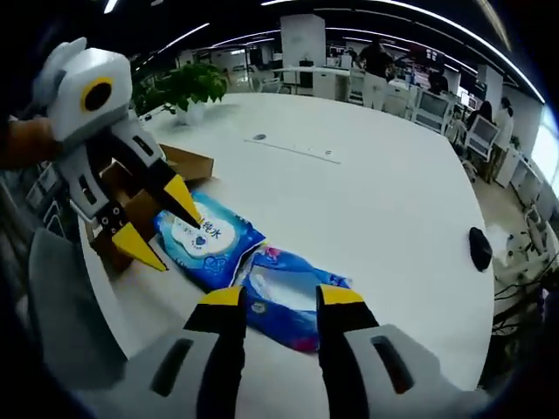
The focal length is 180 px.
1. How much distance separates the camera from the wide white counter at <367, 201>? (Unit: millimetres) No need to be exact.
323 mm
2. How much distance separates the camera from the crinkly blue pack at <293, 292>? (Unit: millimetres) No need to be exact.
164 mm
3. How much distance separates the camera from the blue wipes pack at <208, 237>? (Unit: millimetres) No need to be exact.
239 mm
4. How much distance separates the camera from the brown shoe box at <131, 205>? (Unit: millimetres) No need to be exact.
231 mm
